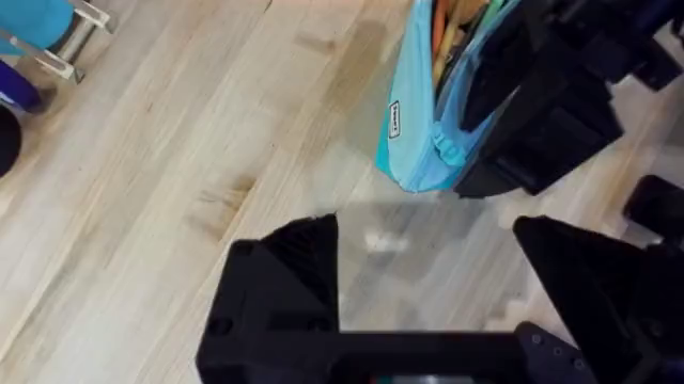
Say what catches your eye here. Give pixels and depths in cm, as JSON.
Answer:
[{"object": "small white label", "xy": [394, 117], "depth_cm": 35.0}]

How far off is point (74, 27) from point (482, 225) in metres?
0.491

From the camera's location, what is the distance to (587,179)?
36.5 cm

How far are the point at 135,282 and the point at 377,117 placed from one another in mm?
302

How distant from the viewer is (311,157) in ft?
1.302

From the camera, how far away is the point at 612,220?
0.359 m

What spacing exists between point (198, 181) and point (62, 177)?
0.156 m

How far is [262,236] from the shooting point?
394 mm

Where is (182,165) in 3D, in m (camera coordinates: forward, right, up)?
(0.411, -0.166, 0.032)

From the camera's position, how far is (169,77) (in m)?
0.424

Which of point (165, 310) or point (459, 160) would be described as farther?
point (165, 310)

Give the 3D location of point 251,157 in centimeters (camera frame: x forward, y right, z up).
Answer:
(40.4, -9.1, 4.0)

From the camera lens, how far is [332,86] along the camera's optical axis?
15.82 inches

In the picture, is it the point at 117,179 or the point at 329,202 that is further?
the point at 117,179

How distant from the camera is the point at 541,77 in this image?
0.195 metres

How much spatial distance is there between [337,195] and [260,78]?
0.493 ft

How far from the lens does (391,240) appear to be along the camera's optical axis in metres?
0.379

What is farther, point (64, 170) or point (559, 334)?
point (64, 170)
